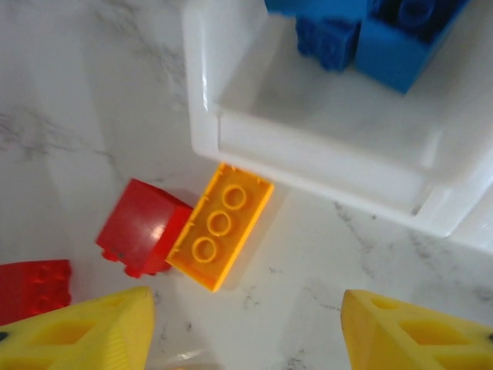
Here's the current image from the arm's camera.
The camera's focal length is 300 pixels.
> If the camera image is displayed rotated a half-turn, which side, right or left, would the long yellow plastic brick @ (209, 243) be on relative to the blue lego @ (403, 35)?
right
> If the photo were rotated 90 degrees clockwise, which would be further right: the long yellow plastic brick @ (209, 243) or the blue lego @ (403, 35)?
the blue lego
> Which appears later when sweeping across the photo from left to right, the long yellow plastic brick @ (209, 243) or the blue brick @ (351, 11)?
the blue brick
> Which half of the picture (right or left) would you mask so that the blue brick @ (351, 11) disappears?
right
